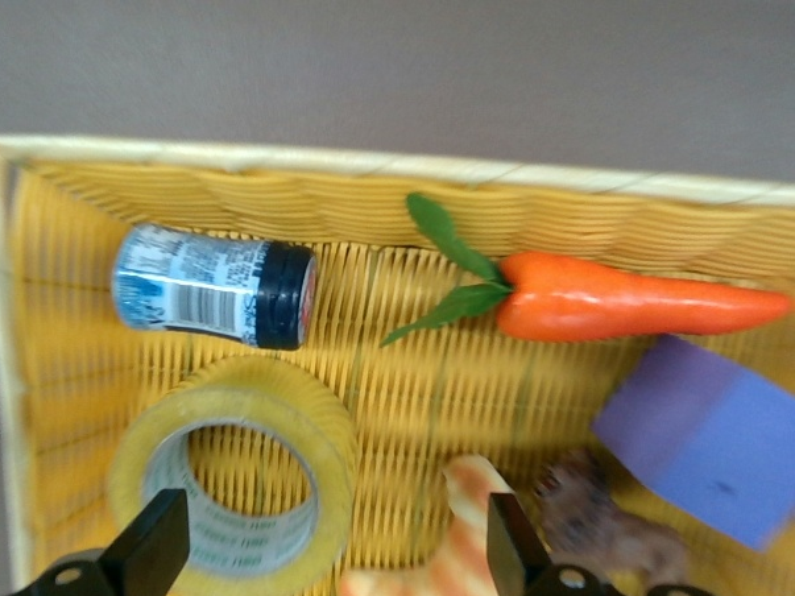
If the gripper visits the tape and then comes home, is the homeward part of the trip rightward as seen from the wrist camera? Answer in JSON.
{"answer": "yes"}

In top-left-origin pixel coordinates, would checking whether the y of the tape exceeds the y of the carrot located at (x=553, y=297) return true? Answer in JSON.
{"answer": "yes"}

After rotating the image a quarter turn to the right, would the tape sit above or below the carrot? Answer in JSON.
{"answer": "above"}

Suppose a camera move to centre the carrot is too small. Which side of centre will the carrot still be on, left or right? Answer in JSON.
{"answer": "right"}

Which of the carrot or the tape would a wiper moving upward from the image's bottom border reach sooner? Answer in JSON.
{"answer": "the tape"}

